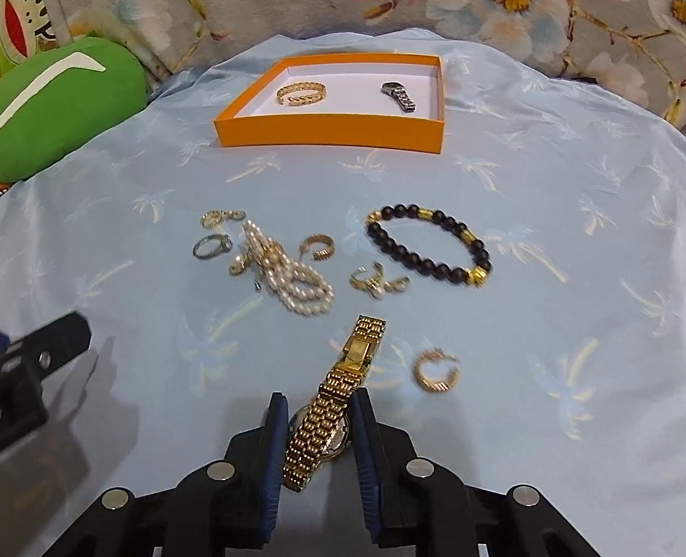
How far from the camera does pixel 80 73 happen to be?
1.293 feet

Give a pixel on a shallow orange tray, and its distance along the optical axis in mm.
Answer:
(329,130), 283 mm

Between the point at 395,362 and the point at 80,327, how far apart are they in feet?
0.452

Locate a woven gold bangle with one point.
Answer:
[300, 92]

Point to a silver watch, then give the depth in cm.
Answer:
[398, 96], 34.4 cm

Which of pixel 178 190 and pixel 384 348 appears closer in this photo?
pixel 384 348

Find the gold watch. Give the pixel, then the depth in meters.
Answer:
(337, 402), 0.118 meters

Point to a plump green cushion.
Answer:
(52,107)

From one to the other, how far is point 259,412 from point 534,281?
15.2cm

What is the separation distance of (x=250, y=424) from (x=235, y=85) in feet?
1.528

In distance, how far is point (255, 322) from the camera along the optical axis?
0.157m

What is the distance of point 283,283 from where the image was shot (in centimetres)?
16.7

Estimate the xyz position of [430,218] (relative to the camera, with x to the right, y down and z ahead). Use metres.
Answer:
(0.053, -0.037, 0.205)

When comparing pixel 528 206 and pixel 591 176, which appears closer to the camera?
pixel 528 206

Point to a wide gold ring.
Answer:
[316,247]

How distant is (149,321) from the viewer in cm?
16.0

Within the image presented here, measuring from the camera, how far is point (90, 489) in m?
0.096

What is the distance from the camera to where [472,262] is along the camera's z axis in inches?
7.17

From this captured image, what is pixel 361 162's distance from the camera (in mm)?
267

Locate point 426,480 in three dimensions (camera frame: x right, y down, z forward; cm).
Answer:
(1.9, 4.5, 6.8)

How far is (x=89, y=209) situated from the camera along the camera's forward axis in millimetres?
257

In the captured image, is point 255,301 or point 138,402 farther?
point 255,301

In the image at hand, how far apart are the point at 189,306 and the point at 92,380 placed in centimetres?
6.4
